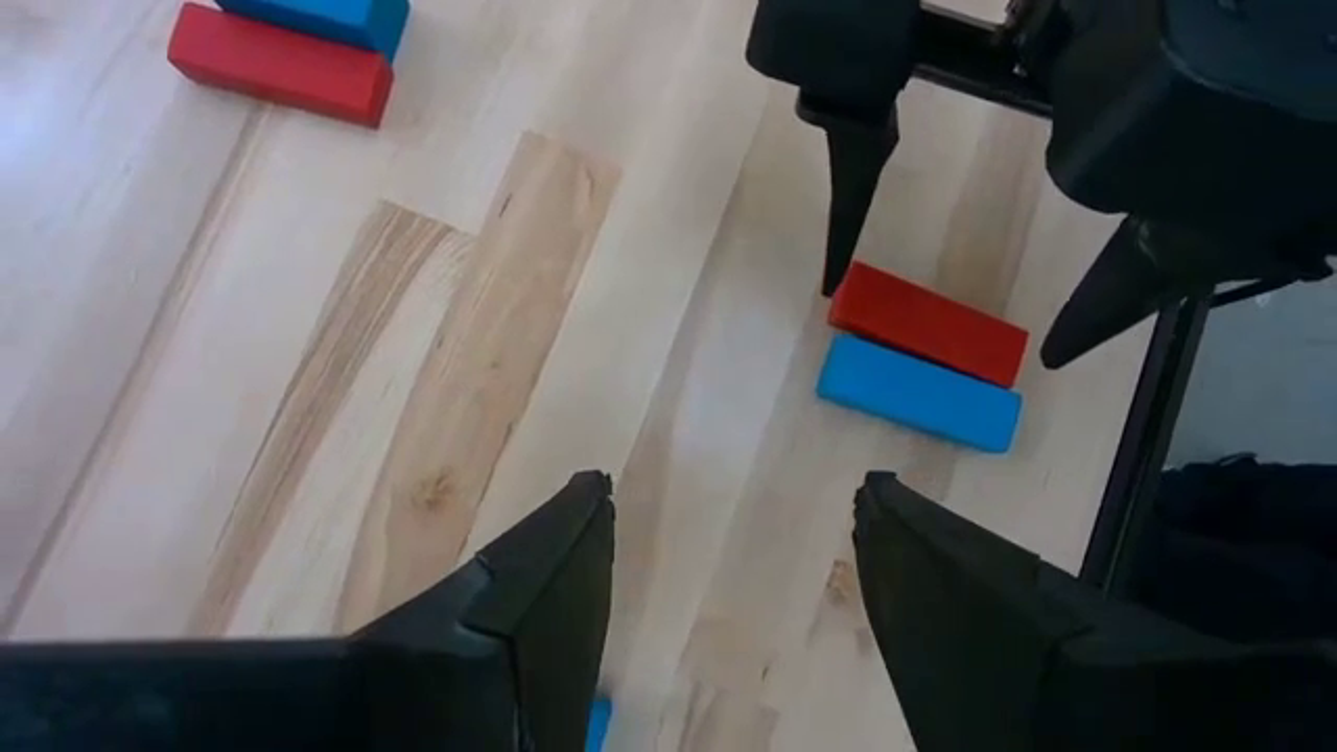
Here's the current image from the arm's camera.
The blue block at column 880, row 383 is roughly 1.0 inches across.
The estimated length of the blue block at column 880, row 383 is 3.0 inches.
